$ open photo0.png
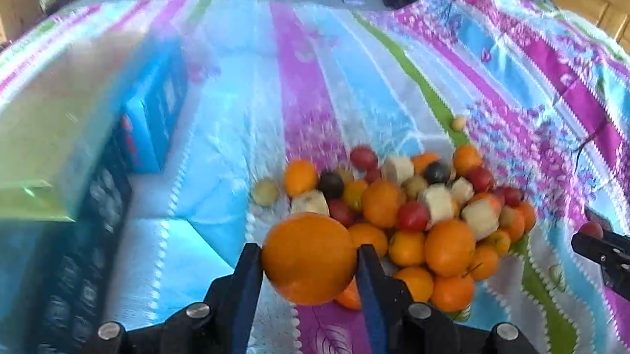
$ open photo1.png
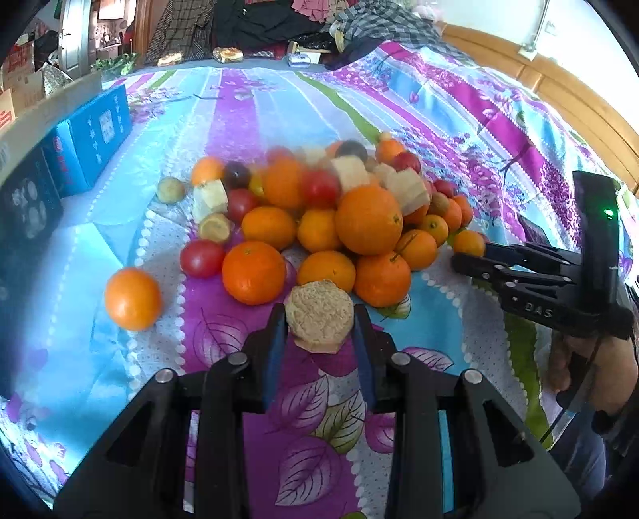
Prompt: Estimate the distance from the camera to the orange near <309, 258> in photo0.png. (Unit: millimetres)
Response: 106

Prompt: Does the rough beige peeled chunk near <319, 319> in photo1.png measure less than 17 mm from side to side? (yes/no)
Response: no

